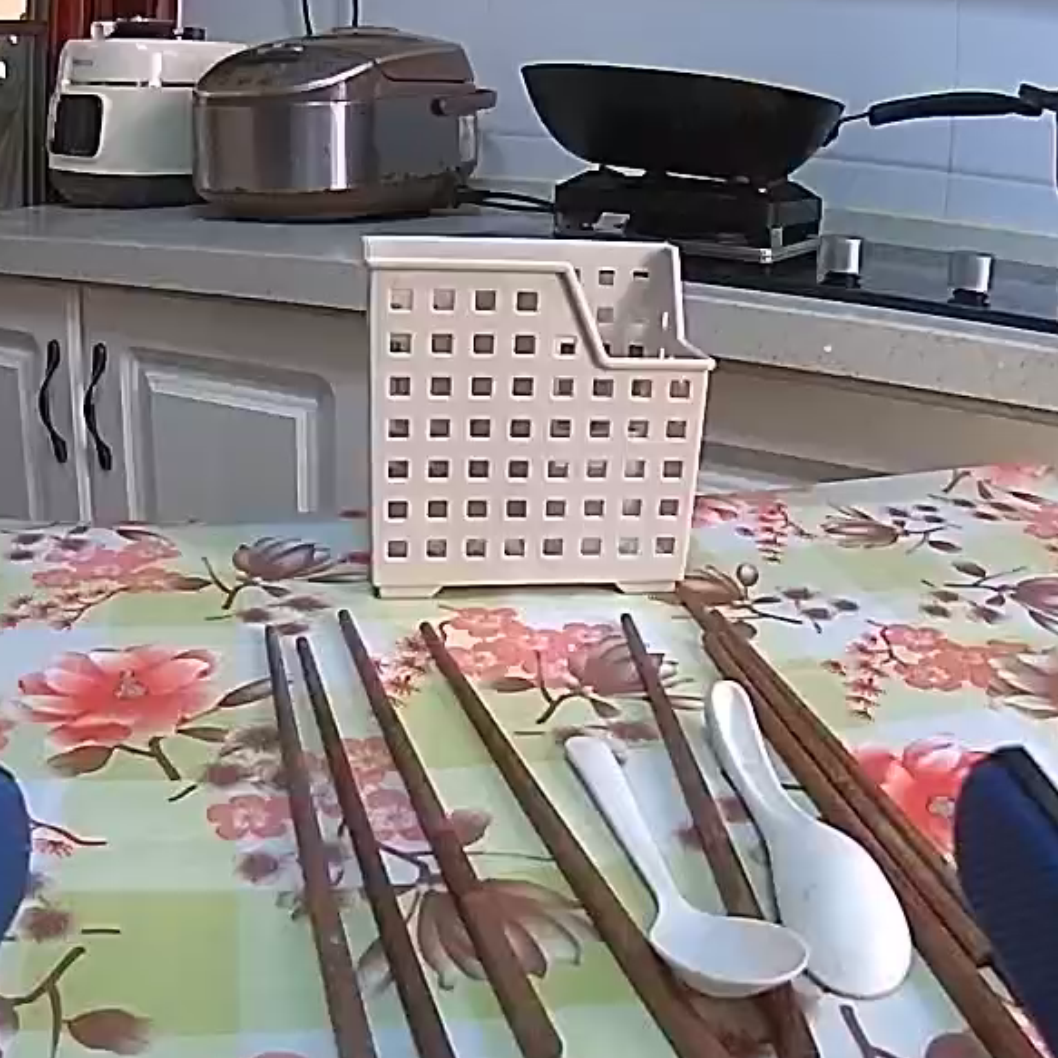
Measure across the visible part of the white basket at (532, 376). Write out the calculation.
True size ≈ 14.0 cm
Edges: (371, 417), (705, 409)
Size in the image = √((705 − 371)² + (417 − 409)²) = 334 px
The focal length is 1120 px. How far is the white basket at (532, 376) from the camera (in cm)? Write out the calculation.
Depth = focal length × true size / size in the image = 1120 × 14.0 / 334 = 46.9 cm
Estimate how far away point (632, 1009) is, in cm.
25.1
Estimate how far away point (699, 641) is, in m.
0.45
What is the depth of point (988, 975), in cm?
25.4
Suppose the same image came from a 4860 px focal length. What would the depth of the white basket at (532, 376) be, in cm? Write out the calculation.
Depth = focal length × true size / size in the image = 4860 × 14.0 / 334 = 203.7 cm
